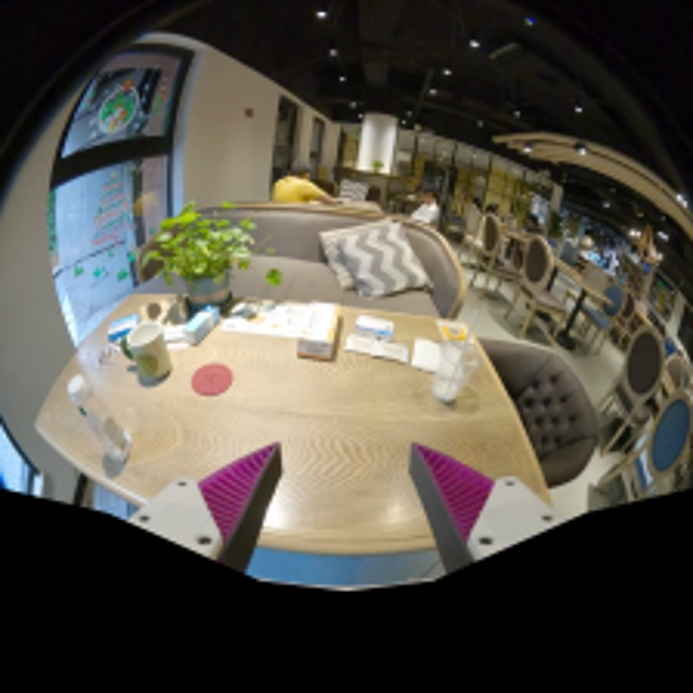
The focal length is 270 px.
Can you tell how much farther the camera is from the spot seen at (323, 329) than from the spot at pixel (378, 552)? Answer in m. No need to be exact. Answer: 0.30 metres
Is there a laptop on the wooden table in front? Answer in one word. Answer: No
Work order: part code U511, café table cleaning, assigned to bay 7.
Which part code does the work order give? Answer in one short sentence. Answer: The part code is U511.
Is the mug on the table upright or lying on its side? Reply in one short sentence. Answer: The mug is standing upright.
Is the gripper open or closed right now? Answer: The gripper is open.
